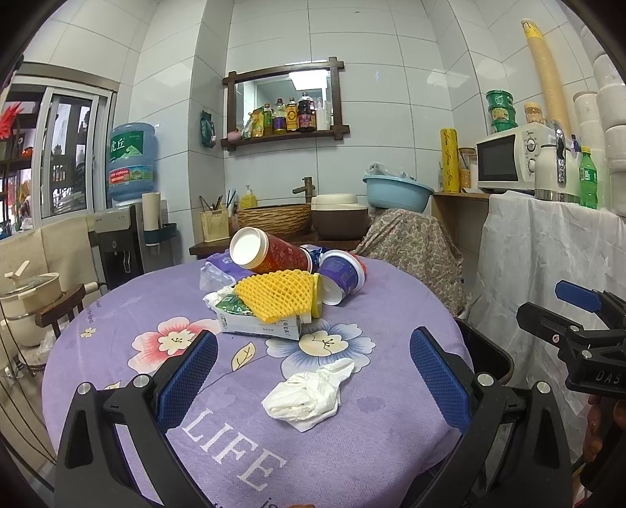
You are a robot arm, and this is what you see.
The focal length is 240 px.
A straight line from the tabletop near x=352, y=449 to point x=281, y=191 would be 137 cm long.
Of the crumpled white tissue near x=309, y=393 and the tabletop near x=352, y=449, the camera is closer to the tabletop.
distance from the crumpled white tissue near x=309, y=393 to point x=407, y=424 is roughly 10 cm
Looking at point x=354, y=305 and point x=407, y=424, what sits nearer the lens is point x=407, y=424.
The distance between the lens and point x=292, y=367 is 26 cm.
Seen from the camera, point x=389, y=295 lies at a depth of 43 cm.
